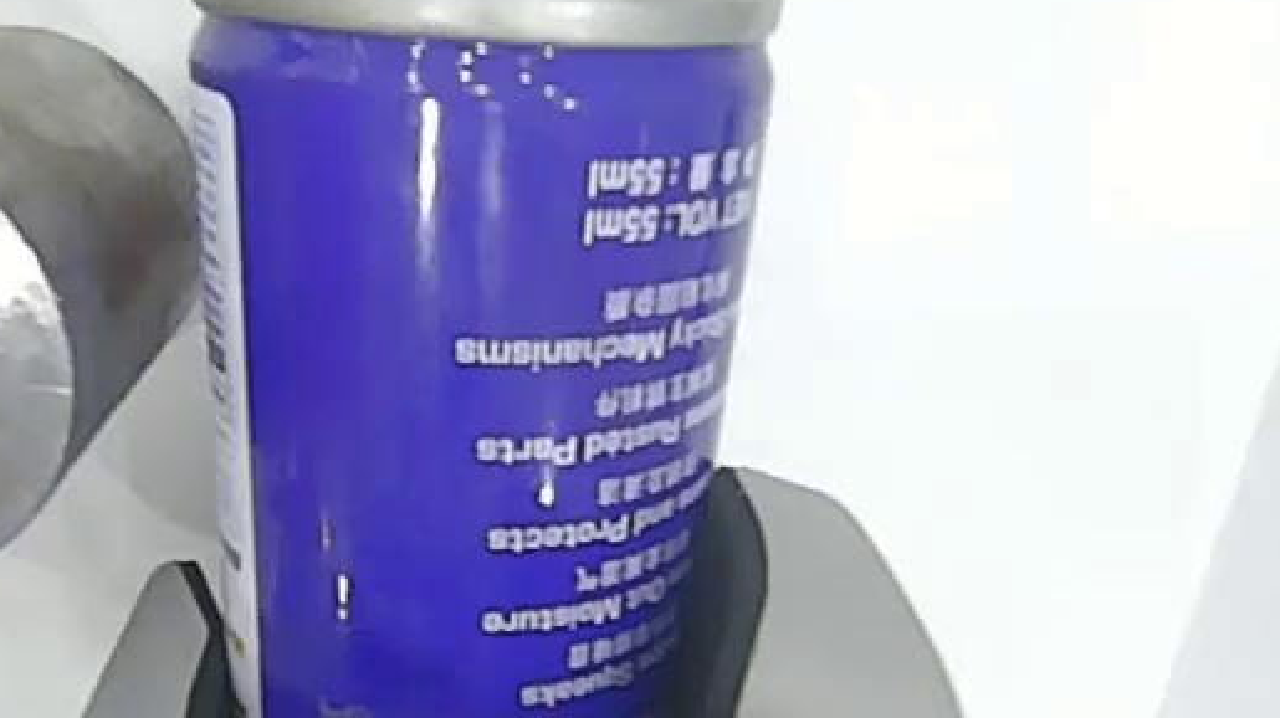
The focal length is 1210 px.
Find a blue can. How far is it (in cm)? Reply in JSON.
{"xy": [473, 187], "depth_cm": 7.7}
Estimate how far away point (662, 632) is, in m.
0.102
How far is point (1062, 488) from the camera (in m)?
0.144
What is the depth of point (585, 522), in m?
0.095
